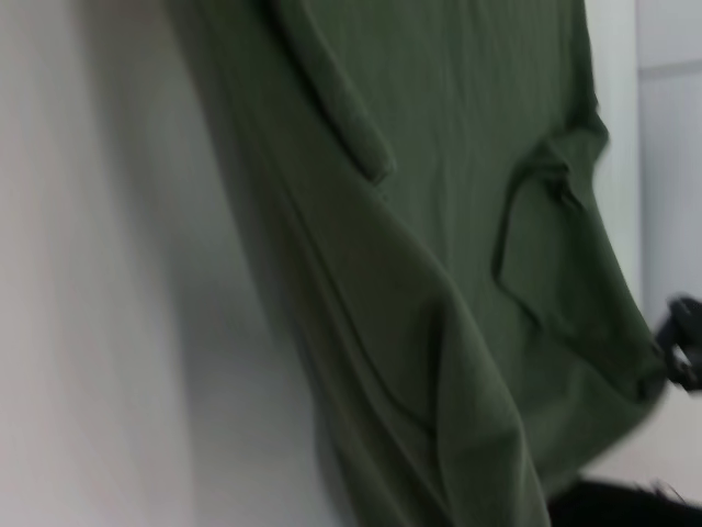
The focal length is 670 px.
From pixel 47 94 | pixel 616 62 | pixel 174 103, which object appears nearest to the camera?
pixel 47 94

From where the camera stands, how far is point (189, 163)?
203 millimetres

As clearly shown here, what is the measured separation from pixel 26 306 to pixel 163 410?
5.1 cm

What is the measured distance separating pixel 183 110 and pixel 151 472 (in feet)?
0.35

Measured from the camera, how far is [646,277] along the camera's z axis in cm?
83.2

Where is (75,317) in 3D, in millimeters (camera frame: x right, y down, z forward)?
(-67, 13, 169)

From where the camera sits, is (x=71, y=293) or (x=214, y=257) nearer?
(x=71, y=293)

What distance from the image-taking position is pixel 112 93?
0.590 feet

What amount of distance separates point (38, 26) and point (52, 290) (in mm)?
64

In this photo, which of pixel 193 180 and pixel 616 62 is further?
pixel 616 62

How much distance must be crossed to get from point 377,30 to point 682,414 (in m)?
0.80

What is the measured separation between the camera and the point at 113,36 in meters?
0.18

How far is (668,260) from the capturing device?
817 mm

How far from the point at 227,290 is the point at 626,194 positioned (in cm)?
64.6

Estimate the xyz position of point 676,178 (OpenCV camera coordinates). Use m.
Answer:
(0.396, -0.106, 0.803)

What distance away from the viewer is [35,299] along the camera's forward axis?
16.1 cm

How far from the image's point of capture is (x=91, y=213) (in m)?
0.17

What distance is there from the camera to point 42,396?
162 millimetres

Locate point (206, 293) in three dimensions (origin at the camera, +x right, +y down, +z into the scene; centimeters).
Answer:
(-4.2, 0.8, 20.8)

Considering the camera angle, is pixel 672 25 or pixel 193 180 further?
pixel 672 25

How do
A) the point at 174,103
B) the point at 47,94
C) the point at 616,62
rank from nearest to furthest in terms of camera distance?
the point at 47,94 < the point at 174,103 < the point at 616,62

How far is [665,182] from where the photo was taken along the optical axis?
0.81 meters
